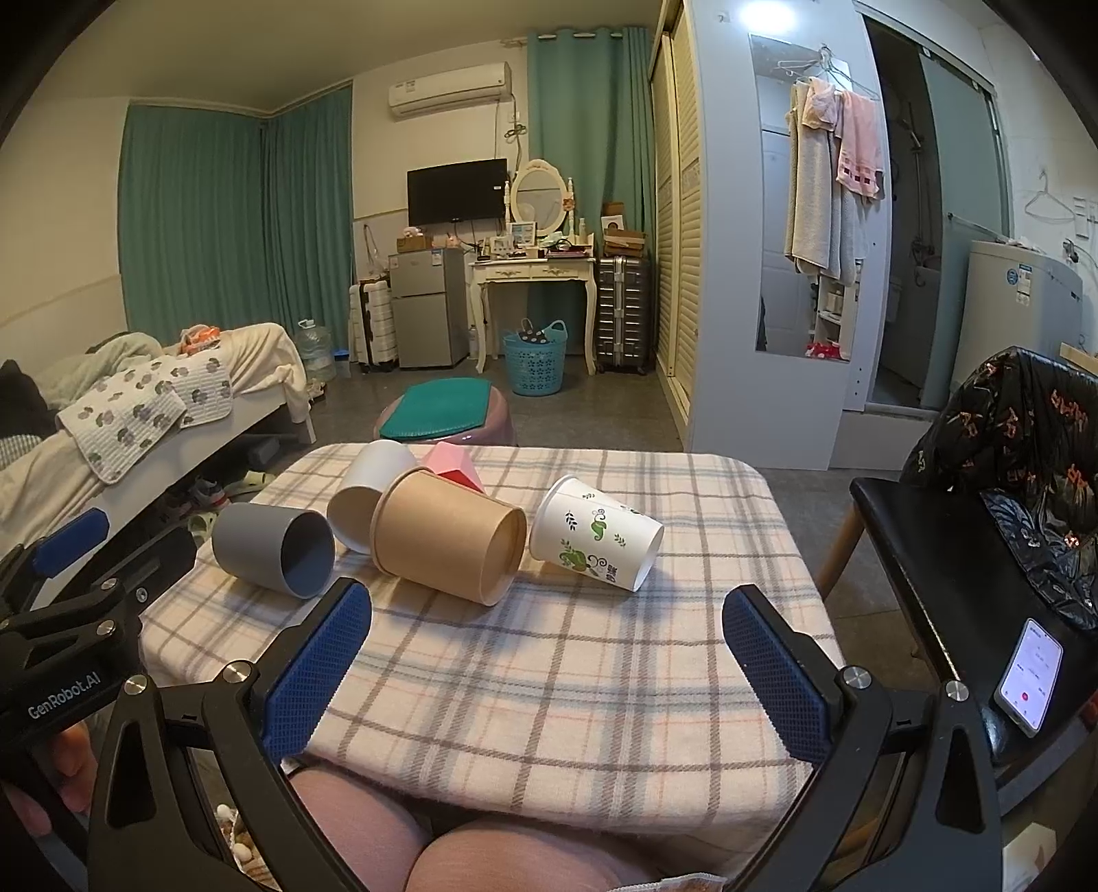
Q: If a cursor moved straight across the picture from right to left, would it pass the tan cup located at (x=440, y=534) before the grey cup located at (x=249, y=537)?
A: yes
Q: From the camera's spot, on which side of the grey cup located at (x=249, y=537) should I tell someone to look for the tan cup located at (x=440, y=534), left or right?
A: right
